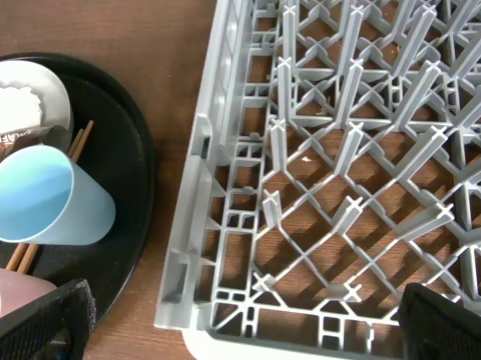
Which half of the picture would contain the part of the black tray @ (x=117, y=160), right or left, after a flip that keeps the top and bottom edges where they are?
right
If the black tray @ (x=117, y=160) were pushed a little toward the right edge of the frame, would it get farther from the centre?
no
